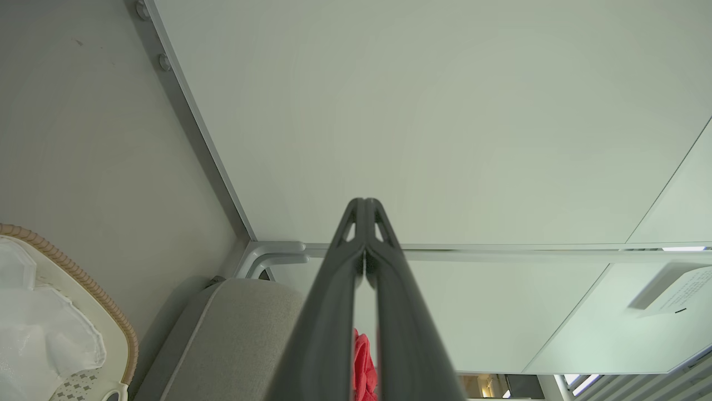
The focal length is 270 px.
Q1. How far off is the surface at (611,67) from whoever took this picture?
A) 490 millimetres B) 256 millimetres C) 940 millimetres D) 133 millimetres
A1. A)

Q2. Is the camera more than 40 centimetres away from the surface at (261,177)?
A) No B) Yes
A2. B)

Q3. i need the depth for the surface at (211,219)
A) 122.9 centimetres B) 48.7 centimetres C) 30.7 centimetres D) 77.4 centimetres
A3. D)

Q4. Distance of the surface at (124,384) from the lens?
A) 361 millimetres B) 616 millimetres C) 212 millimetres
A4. A)

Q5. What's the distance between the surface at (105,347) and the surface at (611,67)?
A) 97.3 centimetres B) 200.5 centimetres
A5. A)

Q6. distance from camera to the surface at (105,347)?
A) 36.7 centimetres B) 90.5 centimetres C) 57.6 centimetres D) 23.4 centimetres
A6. A)

